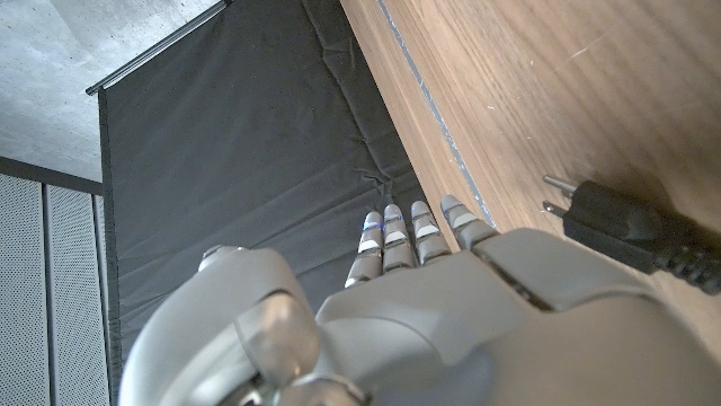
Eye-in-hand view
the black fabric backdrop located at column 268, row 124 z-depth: 679 mm
